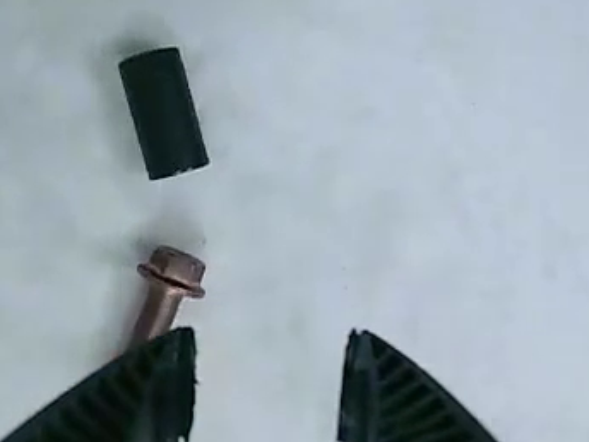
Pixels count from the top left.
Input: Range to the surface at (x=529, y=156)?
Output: 10.1 inches
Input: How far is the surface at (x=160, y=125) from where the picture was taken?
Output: 8.3 inches
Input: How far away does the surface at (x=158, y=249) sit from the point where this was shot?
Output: 8.6 inches
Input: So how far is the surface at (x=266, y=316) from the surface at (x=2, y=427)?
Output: 3.3 inches
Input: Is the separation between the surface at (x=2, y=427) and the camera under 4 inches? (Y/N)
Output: N
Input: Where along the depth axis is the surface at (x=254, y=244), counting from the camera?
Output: 9.3 inches
